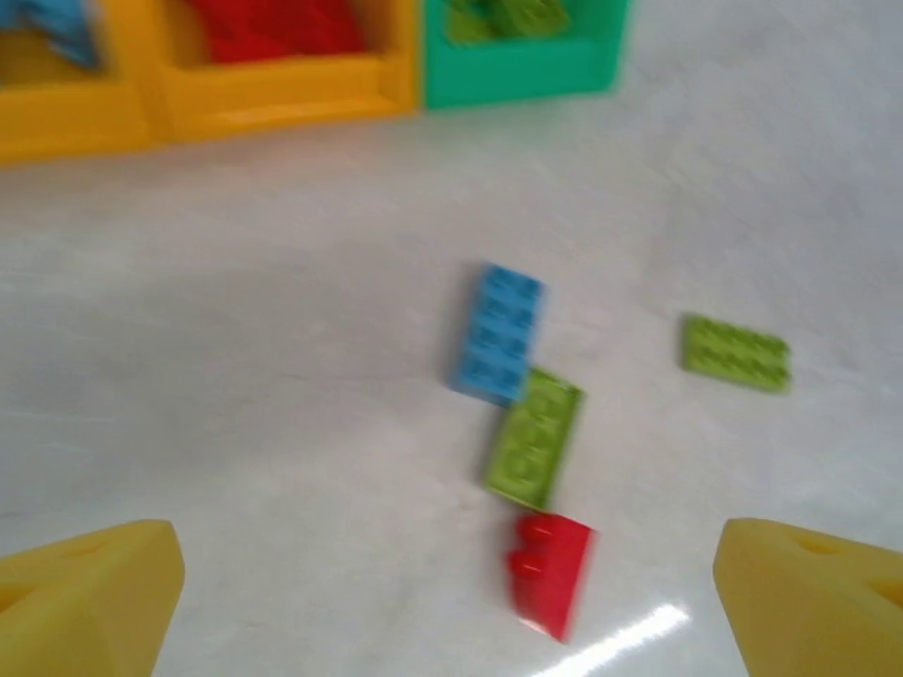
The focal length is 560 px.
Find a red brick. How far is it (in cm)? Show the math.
Pixel: (549, 571)
Edges: (530, 623), (560, 515)
Size in pixels = √((560 − 530)² + (623 − 515)²) = 112 px
Physical size ≈ 4.5 cm
Distance from the camera = focal length × physical size ÷ size in pixels = 560 × 4.5 ÷ 112 = 22.5 cm
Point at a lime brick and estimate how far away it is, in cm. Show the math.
Pixel: (535, 437)
Edges: (511, 499), (554, 375)
Size in pixels = √((554 − 511)² + (499 − 375)²) = 131 px
Physical size ≈ 6.4 cm
Distance from the camera = focal length × physical size ÷ size in pixels = 560 × 6.4 ÷ 131 = 27.4 cm
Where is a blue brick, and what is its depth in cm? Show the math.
Pixel: (500, 332)
Edges: (482, 398), (516, 273)
Size in pixels = √((516 − 482)² + (398 − 273)²) = 130 px
Physical size ≈ 6.5 cm
Distance from the camera = focal length × physical size ÷ size in pixels = 560 × 6.5 ÷ 130 = 28.0 cm
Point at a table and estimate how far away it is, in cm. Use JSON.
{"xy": [254, 367], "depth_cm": 25.3}
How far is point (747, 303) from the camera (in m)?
0.333
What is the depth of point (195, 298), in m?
0.255
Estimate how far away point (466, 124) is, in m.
0.320
